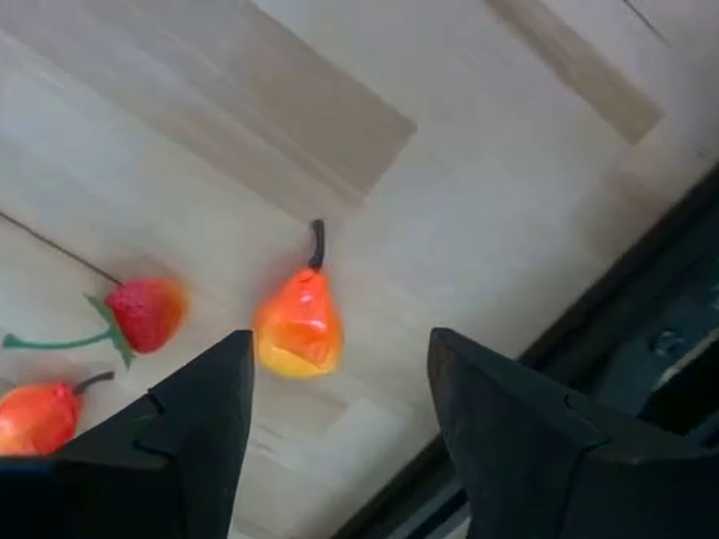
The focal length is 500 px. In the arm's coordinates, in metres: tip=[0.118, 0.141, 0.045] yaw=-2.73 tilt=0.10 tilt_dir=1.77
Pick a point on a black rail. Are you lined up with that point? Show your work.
Black rail: at (674, 334)
Where the gripper would land: (341, 252)
Gap right in the picture ≈ 0.100 m
Gap up in the picture ≈ -0.016 m
Picture right, in the arm's axes = (cos(yaw), sin(yaw)) = (cos(-2.73), sin(-2.73)) = (-0.916, -0.400)
Picture up, in the arm's axes = (-sin(yaw), cos(yaw)) = (0.400, -0.916)
Move = gap right * picture right + gap up * picture up = 0.100 * (-0.916, -0.400) + (-0.016) * (0.400, -0.916) = (-0.098, -0.025) m
Target = tip + move = (0.118, 0.141) + (-0.098, -0.025) = (0.020, 0.116) m
Distance to move = sqrt((-0.098)^2 + (-0.025)^2) = 0.101 m
Lined up (within 0.02 m)? 0.101 >= 0.02, so no
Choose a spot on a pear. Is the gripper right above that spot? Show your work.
Pear: at (299, 323)
Where the gripper would land: (341, 252)
Gap right in the picture ≈ -0.012 m
Gap up in the picture ≈ -0.012 m
Picture right, in the arm's axes = (cos(yaw), sin(yaw)) = (cos(-2.73), sin(-2.73)) = (-0.916, -0.400)
Picture up, in the arm's axes = (-sin(yaw), cos(yaw)) = (0.400, -0.916)
Move = gap right * picture right + gap up * picture up = -0.012 * (-0.916, -0.400) + (-0.012) * (0.400, -0.916) = (0.006, 0.016) m
Target = tip + move = (0.118, 0.141) + (0.006, 0.016) = (0.124, 0.157) m
Distance to move = sqrt(0.006^2 + 0.016^2) = 0.017 m
Lined up (within 0.02 m)? 0.017 < 0.02, so yes
